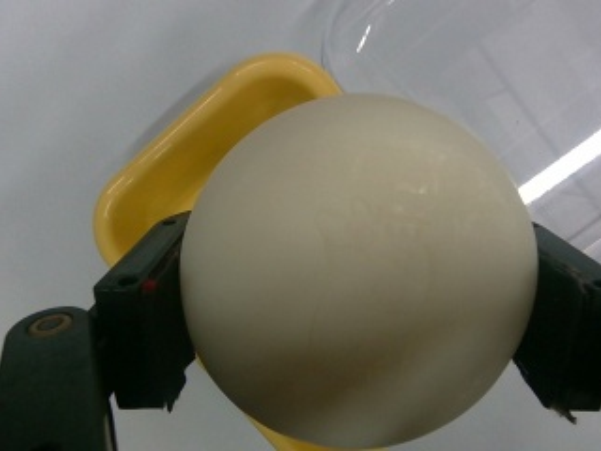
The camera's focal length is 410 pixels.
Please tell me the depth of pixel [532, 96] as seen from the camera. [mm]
151mm
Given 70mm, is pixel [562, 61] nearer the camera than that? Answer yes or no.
no
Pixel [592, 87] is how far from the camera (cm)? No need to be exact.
15cm
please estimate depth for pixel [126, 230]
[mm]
142mm
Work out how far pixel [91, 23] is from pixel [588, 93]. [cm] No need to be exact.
19cm
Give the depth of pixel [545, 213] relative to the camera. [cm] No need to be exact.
16cm
